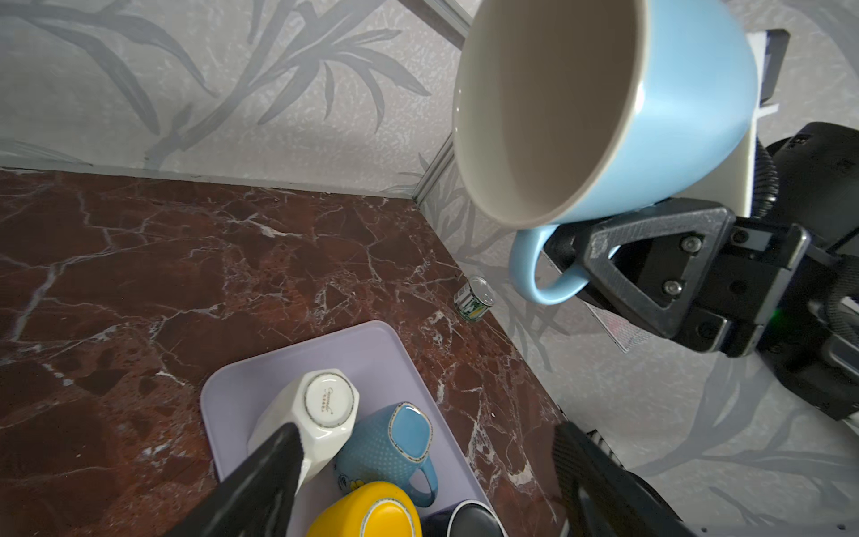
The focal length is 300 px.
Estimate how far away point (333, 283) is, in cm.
50.6
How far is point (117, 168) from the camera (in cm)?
42.6
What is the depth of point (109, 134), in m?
0.401
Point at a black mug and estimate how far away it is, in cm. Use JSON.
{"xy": [466, 519], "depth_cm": 29.1}
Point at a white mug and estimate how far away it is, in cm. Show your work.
Pixel: (317, 401)
Edge pixels: (275, 397), (339, 449)
Apparent span = √((339 - 275)² + (449 - 397)²) = 82 px
Real span ≈ 7.2 cm
Distance from the camera = focal length · real span / apparent span = 300 · 7.2 / 82 = 26.3 cm
